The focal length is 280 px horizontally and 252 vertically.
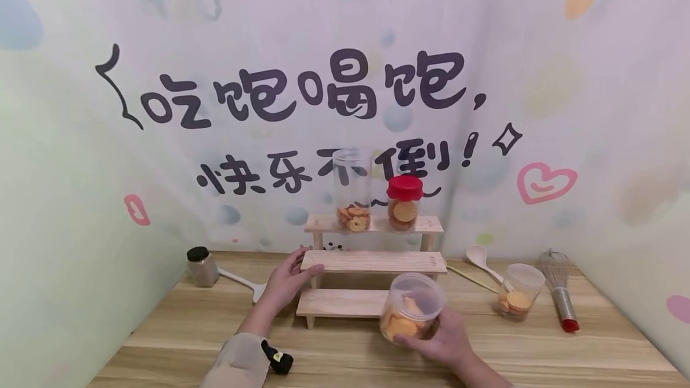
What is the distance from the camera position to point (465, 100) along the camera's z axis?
20.97 inches

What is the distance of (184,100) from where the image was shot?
0.562m

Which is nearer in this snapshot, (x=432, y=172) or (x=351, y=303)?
(x=351, y=303)

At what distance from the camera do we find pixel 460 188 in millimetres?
656

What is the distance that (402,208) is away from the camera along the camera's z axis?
0.561 m

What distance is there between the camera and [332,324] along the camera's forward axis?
1.862 ft

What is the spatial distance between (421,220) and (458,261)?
223 mm

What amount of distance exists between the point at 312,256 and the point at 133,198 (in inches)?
14.90

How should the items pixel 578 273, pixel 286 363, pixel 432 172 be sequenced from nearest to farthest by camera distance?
pixel 286 363 → pixel 432 172 → pixel 578 273

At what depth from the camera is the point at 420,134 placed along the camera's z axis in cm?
56.9

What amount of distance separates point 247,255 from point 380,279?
351mm

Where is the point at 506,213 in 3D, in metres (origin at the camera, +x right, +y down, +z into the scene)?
(0.407, 0.053, 0.695)

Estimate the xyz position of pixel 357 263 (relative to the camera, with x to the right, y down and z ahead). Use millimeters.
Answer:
(27, 160, 582)

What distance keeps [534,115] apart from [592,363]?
0.519 metres

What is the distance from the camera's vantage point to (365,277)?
660mm

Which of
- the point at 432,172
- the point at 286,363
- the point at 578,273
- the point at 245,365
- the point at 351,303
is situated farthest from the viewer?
the point at 578,273

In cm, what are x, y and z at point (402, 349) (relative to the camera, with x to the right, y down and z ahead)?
(10.2, 30.5, 49.2)

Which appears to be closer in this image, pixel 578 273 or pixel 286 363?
pixel 286 363

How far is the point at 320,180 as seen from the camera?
659 millimetres

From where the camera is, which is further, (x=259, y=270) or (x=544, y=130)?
(x=259, y=270)

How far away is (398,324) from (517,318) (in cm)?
29.1

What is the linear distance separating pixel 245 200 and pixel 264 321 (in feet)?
1.067

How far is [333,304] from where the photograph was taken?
0.547 m
